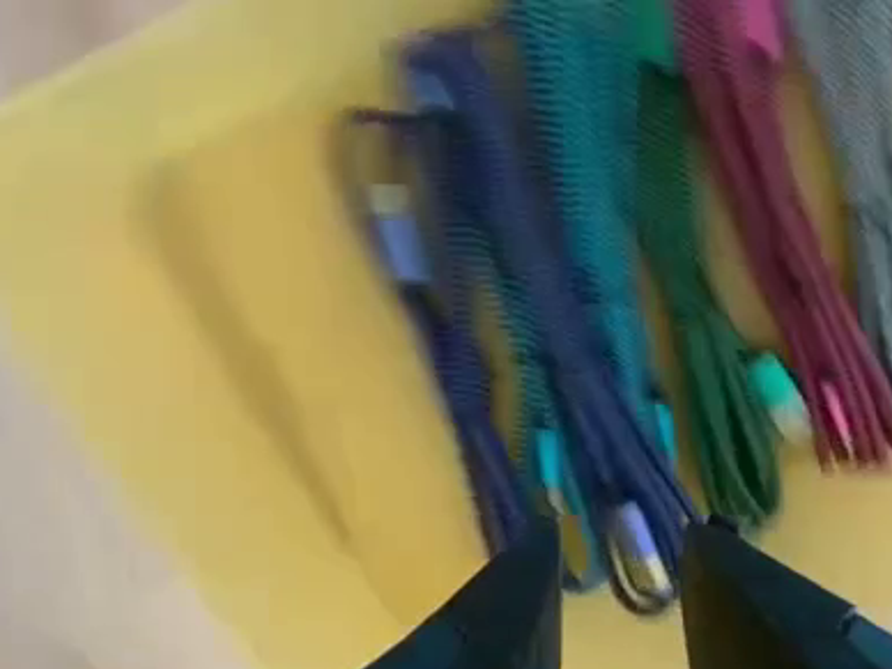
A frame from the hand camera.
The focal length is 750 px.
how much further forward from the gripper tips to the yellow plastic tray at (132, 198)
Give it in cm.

11 cm.

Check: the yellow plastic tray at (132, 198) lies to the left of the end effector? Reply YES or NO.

YES.

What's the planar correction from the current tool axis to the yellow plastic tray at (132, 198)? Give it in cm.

Left: 12 cm and up: 4 cm.

